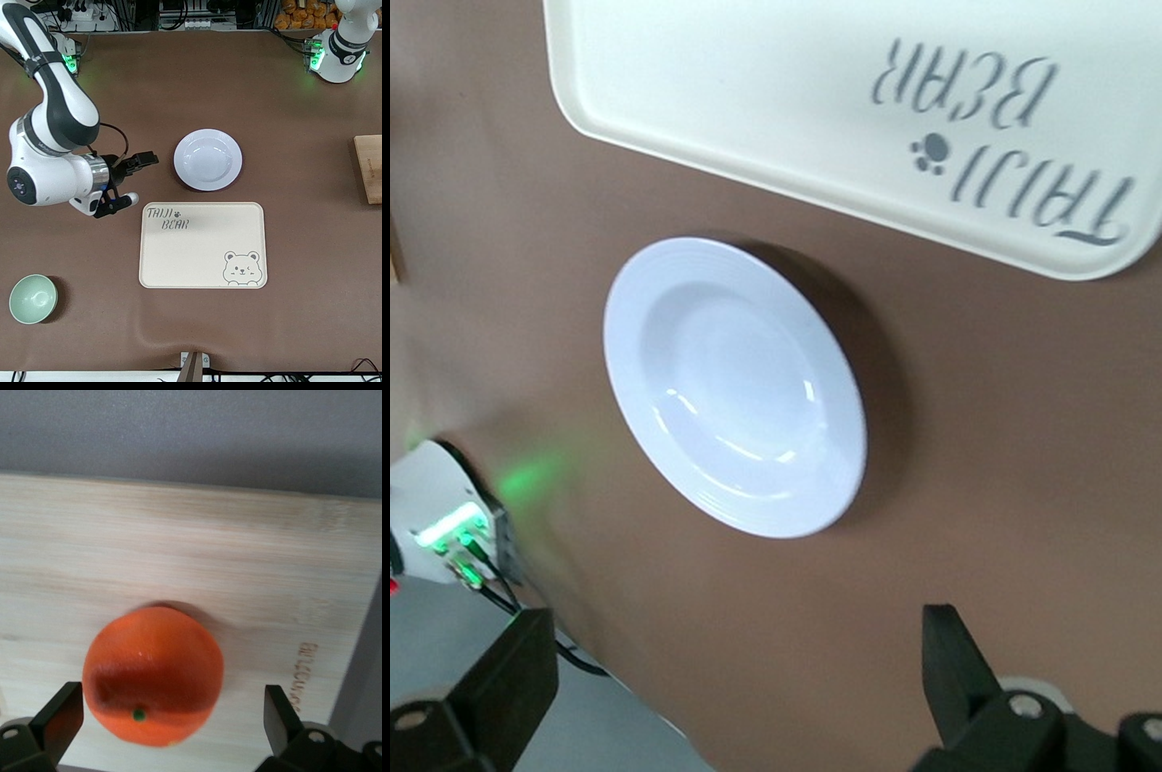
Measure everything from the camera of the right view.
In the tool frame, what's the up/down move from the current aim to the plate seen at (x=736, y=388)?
Up by 2.7 centimeters.

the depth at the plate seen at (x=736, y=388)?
44.4 centimeters.

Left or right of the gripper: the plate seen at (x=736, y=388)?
Left.

